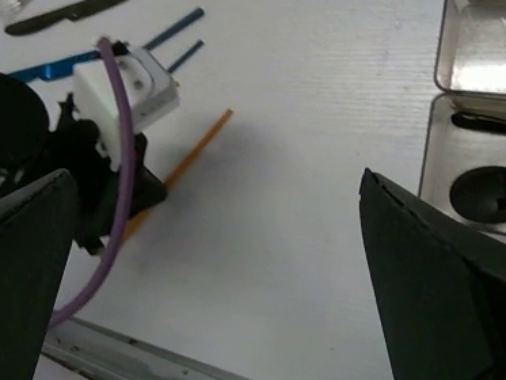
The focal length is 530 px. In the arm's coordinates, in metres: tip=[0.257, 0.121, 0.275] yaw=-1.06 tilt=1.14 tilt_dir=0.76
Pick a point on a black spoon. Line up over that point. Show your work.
Black spoon: pixel (491, 194)
Going straight down, the gripper lands at: (406, 209)
Gap right in the image ≈ 0.057 m
Gap up in the image ≈ 0.008 m
Image right, in the arm's axes = (cos(yaw), sin(yaw)) = (cos(-1.06), sin(-1.06)) = (0.489, -0.872)
Image up, in the arm's axes = (-sin(yaw), cos(yaw)) = (0.872, 0.489)
Move = gap right * image right + gap up * image up = 0.057 * (0.489, -0.872) + 0.008 * (0.872, 0.489) = (0.035, -0.046) m
New position = tip + move = (0.257, 0.121) + (0.035, -0.046) = (0.292, 0.075) m
Length of the move = sqrt(0.035^2 + (-0.046)^2) = 0.058 m
Lined up to begin with (within 0.02 m)? 0.058 >= 0.02, so no
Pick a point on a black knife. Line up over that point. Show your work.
Black knife: pixel (102, 2)
Going straight down, the gripper lands at: (406, 209)
Gap right in the image ≈ -0.294 m
Gap up in the image ≈ 0.213 m
Image right, in the arm's axes = (cos(yaw), sin(yaw)) = (cos(-1.06), sin(-1.06)) = (0.489, -0.872)
Image up, in the arm's axes = (-sin(yaw), cos(yaw)) = (0.872, 0.489)
Move = gap right * image right + gap up * image up = -0.294 * (0.489, -0.872) + 0.213 * (0.872, 0.489) = (0.042, 0.361) m
New position = tip + move = (0.257, 0.121) + (0.042, 0.361) = (0.299, 0.482) m
Length of the move = sqrt(0.042^2 + 0.361^2) = 0.363 m
Lined up to begin with (within 0.02 m)? 0.363 >= 0.02, so no
